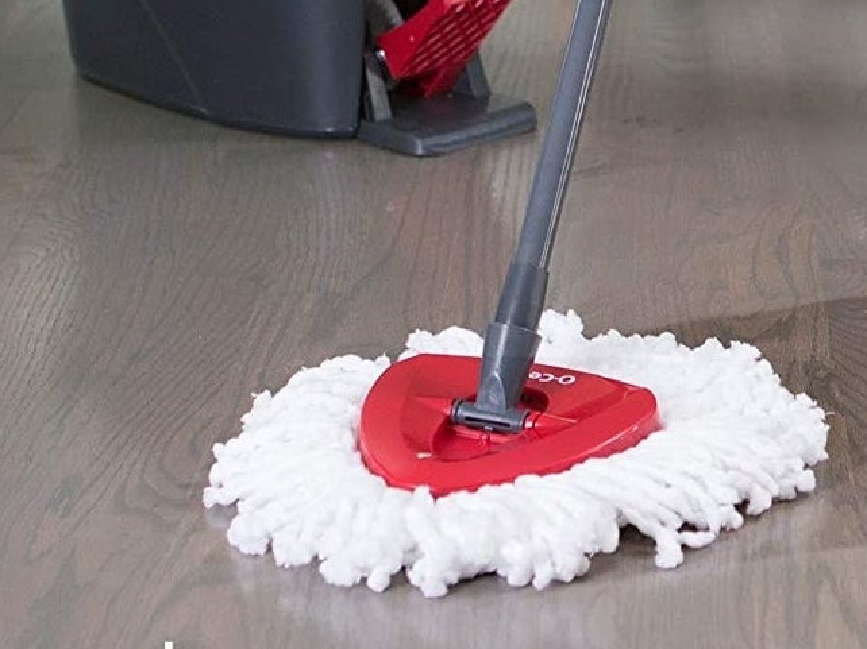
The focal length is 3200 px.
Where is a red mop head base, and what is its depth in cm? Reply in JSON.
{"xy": [484, 455], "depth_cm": 185.8}
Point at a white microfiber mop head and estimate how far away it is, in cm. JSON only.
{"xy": [521, 517], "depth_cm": 182.4}
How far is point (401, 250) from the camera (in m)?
2.23
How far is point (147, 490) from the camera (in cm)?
192.5
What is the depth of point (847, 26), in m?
2.67
